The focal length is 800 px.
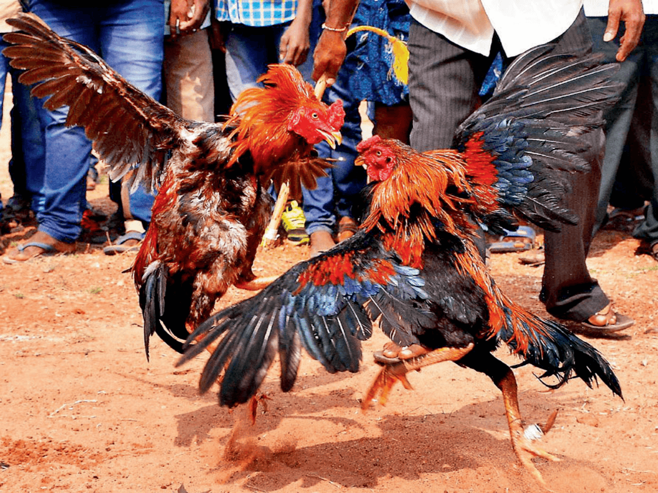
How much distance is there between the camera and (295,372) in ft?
8.78

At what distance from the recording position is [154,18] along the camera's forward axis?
6.12 m

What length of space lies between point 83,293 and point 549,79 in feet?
12.1

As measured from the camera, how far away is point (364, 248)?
10.6 feet

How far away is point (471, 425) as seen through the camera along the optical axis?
3910 millimetres

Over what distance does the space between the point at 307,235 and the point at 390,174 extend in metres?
3.63

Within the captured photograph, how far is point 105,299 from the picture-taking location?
18.7ft

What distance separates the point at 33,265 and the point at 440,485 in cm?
414

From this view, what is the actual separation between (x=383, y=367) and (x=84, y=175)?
4069mm

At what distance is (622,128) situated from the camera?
249 inches

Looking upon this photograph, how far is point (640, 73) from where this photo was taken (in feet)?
21.0

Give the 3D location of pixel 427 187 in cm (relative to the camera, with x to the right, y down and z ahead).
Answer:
(40, -24, 327)

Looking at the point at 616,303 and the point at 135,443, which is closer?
the point at 135,443

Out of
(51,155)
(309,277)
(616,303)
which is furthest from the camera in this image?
(51,155)

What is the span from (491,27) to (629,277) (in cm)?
282

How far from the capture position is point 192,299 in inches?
149

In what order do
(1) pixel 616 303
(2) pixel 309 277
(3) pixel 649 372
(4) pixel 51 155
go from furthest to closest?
(4) pixel 51 155
(1) pixel 616 303
(3) pixel 649 372
(2) pixel 309 277

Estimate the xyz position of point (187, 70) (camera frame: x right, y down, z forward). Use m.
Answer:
(-1.16, -1.44, 6.60)

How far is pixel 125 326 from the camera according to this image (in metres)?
5.21

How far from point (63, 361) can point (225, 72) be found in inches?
141

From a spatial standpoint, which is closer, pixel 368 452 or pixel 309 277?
pixel 309 277

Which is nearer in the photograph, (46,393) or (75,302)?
(46,393)

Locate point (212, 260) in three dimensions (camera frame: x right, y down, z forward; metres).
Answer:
(-0.54, 0.06, 3.70)
